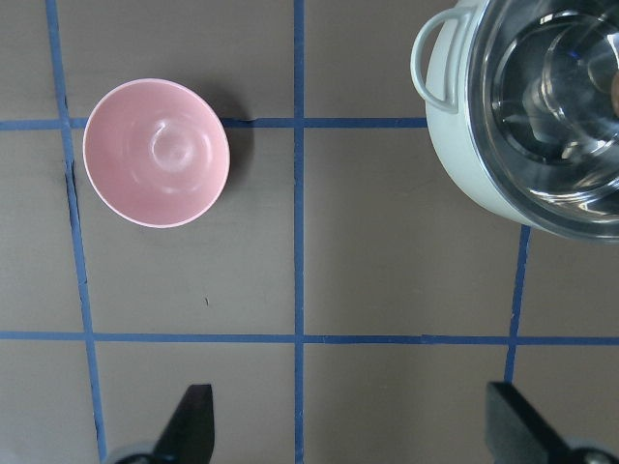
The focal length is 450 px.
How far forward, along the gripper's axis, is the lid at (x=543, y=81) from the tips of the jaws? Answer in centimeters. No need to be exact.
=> approximately 26 cm
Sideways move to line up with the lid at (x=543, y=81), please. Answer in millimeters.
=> 194 mm to the right
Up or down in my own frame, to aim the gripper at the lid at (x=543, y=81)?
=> up
